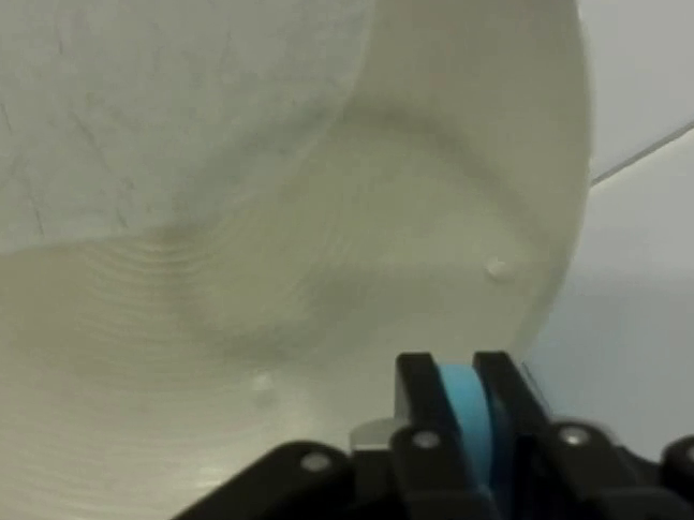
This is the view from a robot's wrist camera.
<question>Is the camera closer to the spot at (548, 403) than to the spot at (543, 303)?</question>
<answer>No</answer>
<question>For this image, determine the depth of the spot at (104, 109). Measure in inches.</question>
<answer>8.1 in</answer>
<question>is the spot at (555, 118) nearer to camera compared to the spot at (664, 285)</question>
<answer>Yes</answer>
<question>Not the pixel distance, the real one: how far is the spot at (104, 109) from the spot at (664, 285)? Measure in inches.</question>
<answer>6.7 in</answer>
